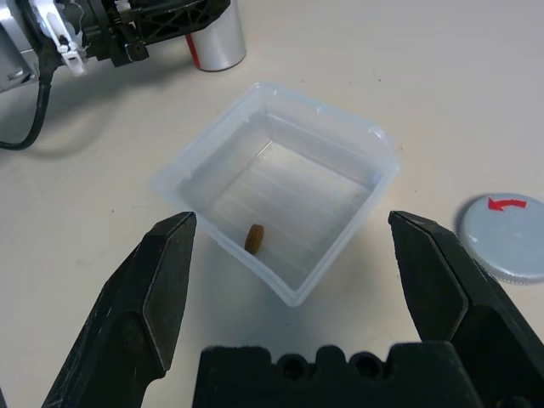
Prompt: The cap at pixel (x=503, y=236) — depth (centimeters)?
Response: 17.9cm

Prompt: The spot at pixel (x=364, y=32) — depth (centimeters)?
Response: 32.0cm

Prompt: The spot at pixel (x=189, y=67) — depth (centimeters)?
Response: 34.9cm

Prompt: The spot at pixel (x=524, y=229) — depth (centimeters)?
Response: 17.9cm

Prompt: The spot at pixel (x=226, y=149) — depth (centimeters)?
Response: 23.6cm

